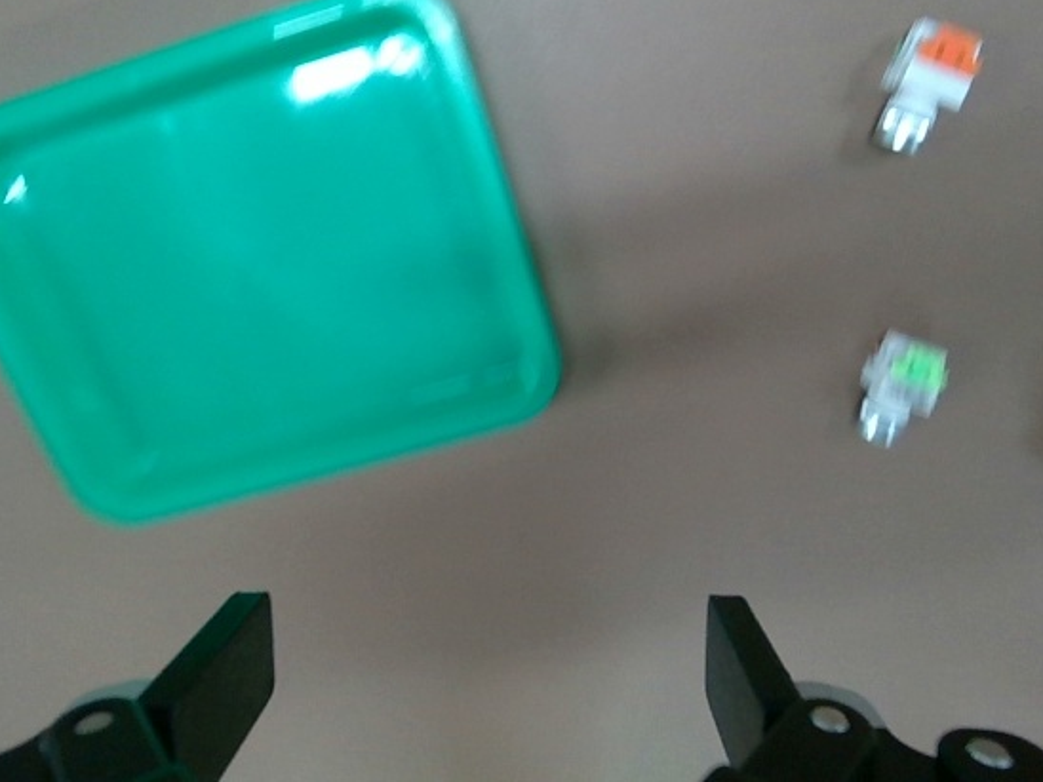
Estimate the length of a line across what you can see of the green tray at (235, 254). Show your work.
True size ≈ 26.3 cm
Edges: (167, 50), (302, 478)
Size in pixels = √((302 − 167)² + (478 − 50)²) = 449 px
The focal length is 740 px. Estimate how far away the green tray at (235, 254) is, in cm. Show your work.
Depth = focal length × true size / size in pixels = 740 × 26.3 / 449 = 43.3 cm
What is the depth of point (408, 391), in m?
0.48
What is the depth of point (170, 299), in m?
0.47
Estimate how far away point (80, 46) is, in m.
0.42
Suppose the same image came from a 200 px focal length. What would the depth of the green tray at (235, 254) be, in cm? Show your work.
Depth = focal length × true size / size in pixels = 200 × 26.3 / 449 = 11.7 cm
